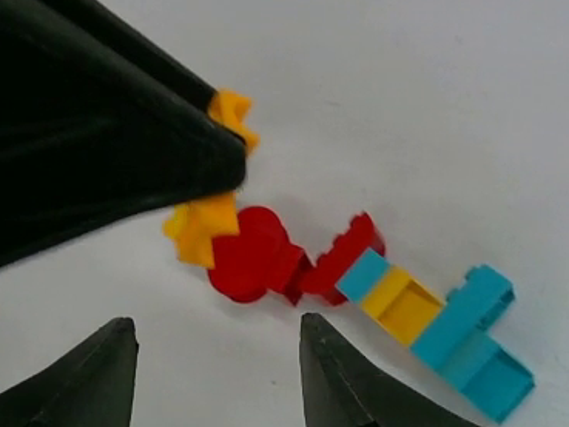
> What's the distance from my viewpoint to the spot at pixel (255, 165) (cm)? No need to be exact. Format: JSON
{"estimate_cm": 49}
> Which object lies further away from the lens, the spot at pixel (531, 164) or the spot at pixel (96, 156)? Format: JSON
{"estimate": "spot at pixel (531, 164)"}
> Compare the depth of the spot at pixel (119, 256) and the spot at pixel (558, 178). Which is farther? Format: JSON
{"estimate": "spot at pixel (119, 256)"}
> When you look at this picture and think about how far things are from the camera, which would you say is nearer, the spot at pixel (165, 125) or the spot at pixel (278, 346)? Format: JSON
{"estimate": "spot at pixel (165, 125)"}
